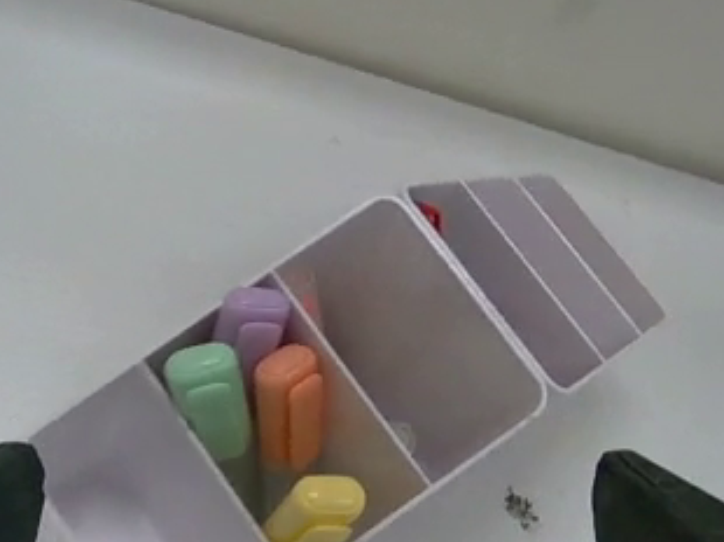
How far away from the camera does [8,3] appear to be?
0.484 m

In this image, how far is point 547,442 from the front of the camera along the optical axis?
460 millimetres

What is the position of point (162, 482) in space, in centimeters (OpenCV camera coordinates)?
(-7.4, 7.8, 33.0)

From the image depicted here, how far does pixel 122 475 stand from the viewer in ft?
1.158

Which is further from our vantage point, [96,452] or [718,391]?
[718,391]

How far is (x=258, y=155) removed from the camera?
1.609ft

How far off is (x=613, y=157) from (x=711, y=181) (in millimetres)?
78

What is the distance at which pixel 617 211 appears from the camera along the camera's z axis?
571 mm

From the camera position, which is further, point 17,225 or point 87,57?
point 87,57

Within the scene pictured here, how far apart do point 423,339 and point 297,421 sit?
0.197 ft

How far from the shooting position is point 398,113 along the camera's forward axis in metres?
0.544

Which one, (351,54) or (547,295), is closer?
(547,295)

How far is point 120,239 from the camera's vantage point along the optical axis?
0.434 m

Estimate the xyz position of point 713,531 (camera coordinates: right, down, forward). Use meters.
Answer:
(0.040, 0.030, 0.102)

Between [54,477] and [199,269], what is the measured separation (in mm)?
152

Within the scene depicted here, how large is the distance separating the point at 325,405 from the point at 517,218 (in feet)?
0.487

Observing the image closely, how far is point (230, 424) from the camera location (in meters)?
0.301

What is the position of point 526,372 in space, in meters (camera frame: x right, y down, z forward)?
(0.056, 0.035, 0.308)

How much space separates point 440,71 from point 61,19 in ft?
0.703

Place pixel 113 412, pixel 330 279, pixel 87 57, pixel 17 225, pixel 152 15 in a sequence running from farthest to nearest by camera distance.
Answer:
pixel 152 15 > pixel 87 57 > pixel 17 225 > pixel 330 279 > pixel 113 412

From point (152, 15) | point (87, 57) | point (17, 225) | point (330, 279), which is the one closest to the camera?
point (330, 279)

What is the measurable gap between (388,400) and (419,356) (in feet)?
0.109

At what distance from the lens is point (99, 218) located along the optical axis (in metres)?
0.436
